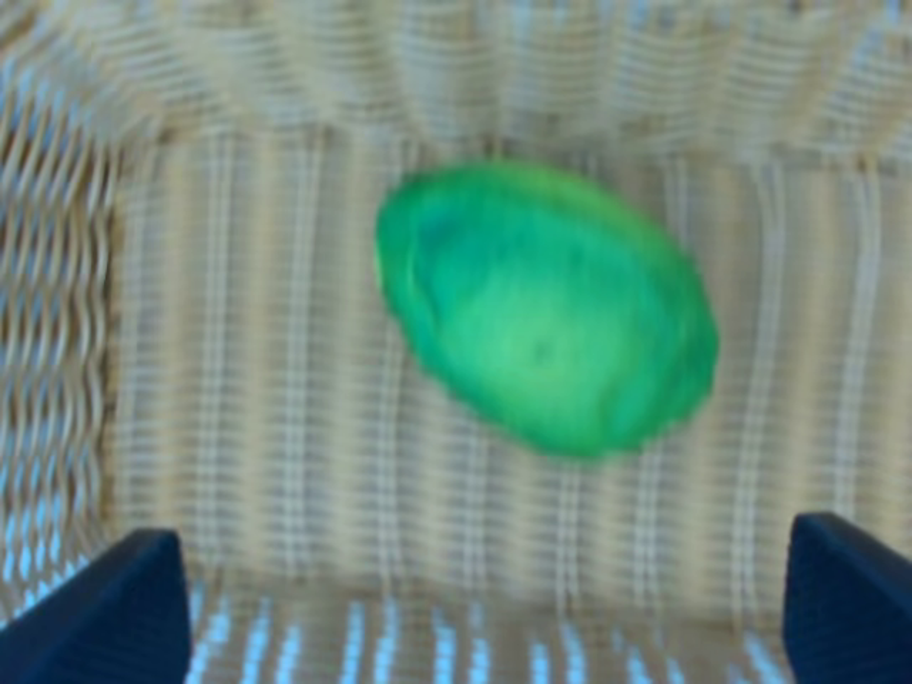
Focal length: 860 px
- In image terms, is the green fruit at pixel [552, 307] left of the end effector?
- No.
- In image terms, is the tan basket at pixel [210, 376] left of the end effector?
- Yes.
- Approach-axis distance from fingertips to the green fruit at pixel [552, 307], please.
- 7 centimeters.
